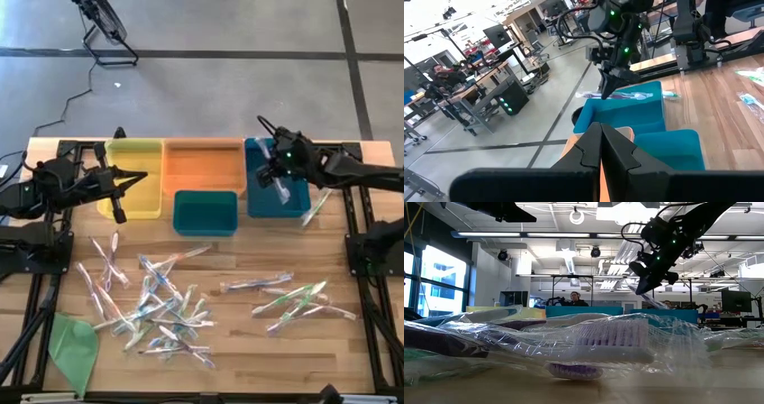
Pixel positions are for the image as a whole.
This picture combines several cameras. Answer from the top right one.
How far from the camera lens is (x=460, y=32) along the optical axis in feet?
14.840

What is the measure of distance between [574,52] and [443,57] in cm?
327.2

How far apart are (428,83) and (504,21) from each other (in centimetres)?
274.3

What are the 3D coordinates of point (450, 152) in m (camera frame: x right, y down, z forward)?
(-2.605, 0.966, 3.497)

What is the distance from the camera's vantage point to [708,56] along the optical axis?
61.6 cm

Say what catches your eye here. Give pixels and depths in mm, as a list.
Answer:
- wrapped toothbrush [620,96]: 572 mm

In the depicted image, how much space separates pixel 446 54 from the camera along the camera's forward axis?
14.285 ft

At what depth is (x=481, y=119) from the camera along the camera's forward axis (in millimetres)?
3377

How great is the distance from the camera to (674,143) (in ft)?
1.284

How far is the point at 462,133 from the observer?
4038 millimetres

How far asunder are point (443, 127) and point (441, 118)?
21.17 inches

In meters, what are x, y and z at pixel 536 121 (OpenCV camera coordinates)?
(-0.793, 0.307, 2.964)

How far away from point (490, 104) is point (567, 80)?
169.8 cm

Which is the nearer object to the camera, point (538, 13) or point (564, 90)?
point (564, 90)

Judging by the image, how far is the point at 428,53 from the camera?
4.144 meters

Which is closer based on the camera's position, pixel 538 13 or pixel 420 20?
pixel 420 20

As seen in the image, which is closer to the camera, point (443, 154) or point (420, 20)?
point (443, 154)

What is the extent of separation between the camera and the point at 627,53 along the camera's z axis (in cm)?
43.1
